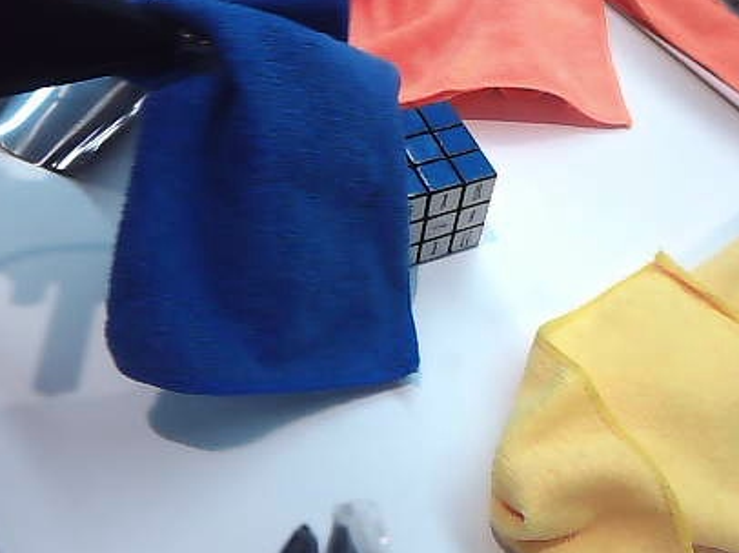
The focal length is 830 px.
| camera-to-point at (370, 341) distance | 37.4cm |
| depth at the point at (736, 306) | 41.4cm |
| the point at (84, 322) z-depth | 40.5cm |
